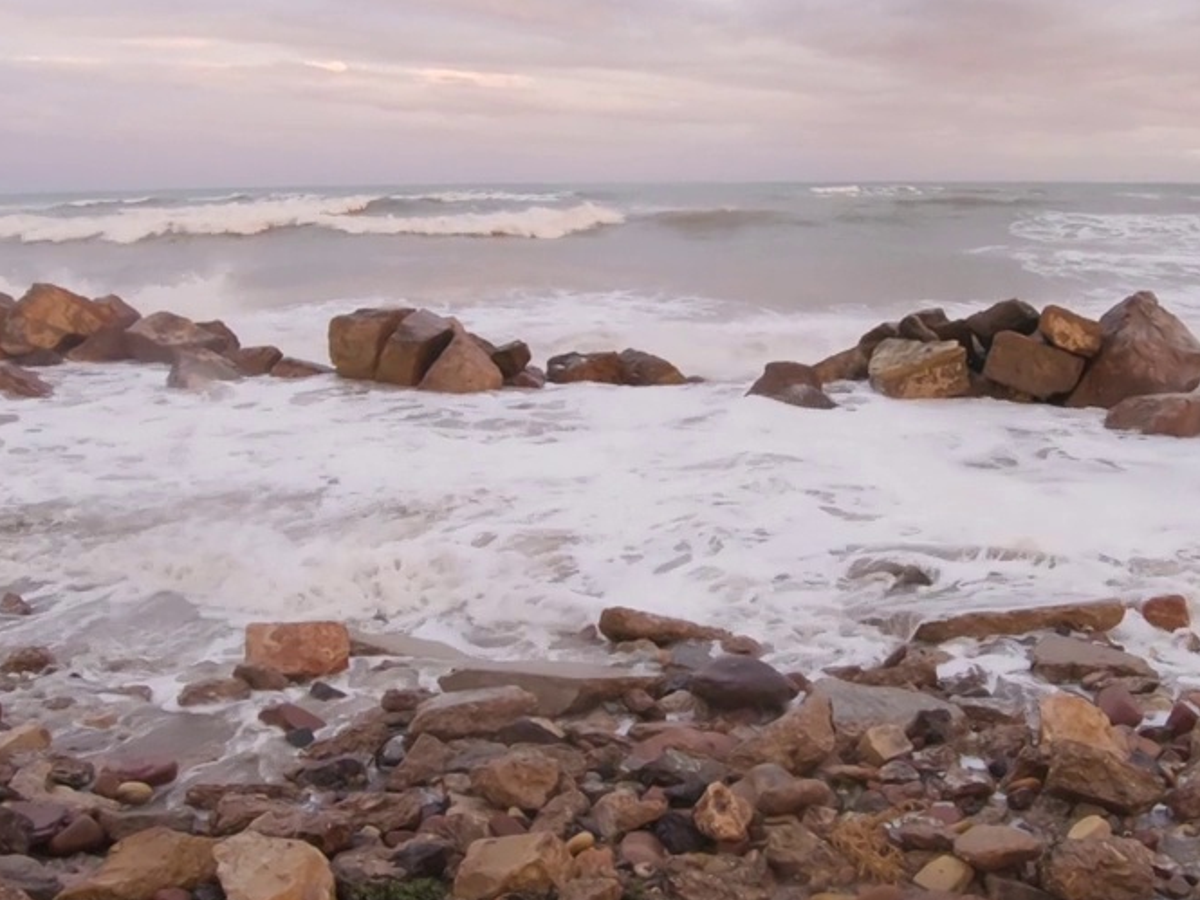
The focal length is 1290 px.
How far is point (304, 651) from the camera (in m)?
4.215
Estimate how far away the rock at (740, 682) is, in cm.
395.5
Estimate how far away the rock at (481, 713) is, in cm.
364.6
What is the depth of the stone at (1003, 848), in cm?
293.6
